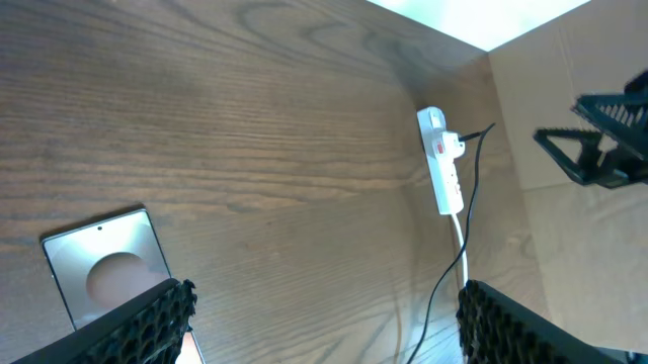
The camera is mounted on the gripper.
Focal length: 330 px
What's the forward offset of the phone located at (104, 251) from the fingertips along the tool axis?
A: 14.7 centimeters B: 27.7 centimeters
A
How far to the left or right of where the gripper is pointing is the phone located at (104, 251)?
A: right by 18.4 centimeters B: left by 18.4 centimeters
B
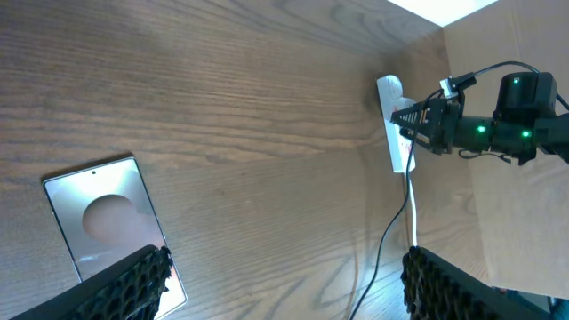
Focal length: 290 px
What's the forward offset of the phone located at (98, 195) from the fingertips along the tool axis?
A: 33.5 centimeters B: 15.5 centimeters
B
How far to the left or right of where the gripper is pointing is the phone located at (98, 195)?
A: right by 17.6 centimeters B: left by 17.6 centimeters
B
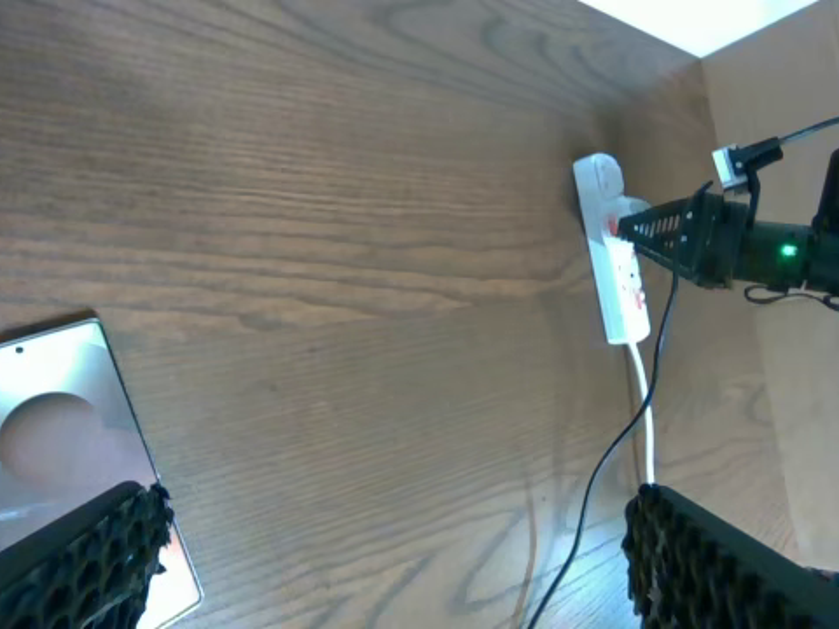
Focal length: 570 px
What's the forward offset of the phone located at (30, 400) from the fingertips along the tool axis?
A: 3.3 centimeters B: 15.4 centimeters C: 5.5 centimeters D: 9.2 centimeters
B
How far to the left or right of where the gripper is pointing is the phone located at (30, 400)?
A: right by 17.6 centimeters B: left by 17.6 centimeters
B
